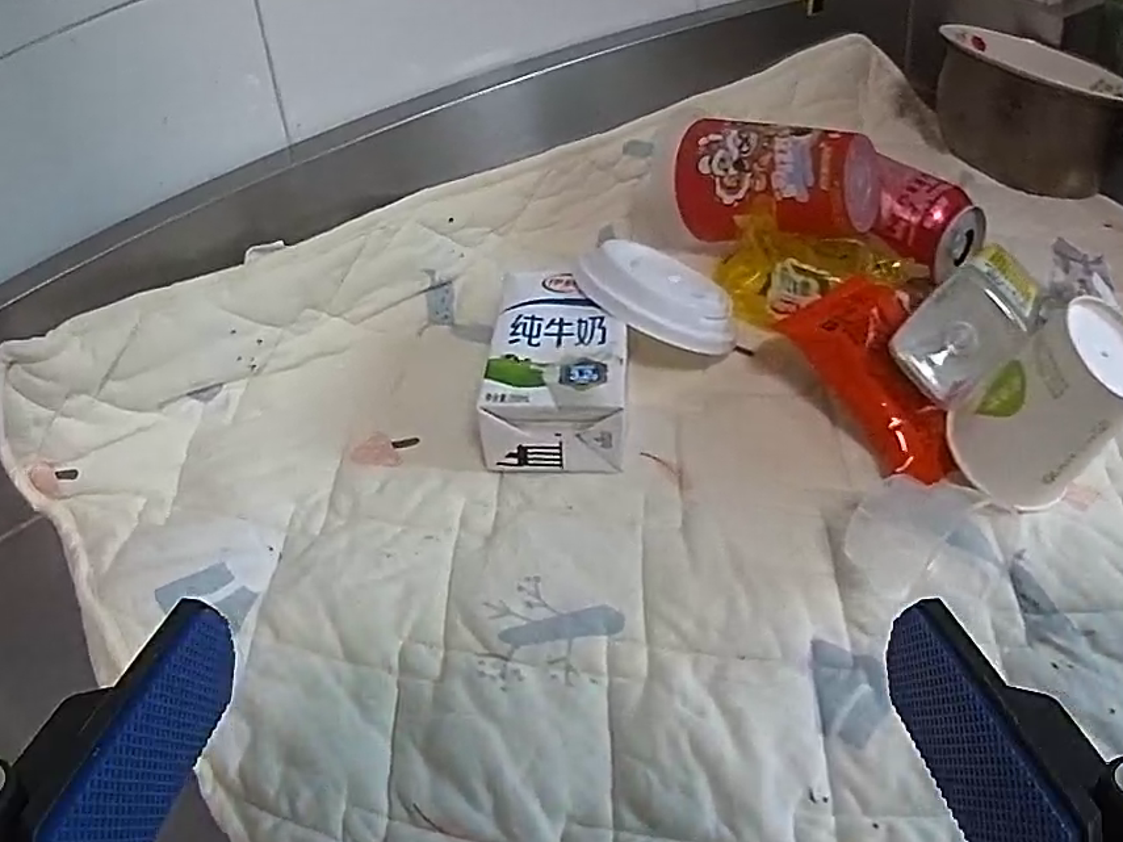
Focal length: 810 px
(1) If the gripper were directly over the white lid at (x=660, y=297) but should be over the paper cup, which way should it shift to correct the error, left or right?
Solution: Right.
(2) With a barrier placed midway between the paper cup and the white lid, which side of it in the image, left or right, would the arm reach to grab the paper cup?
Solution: Right.
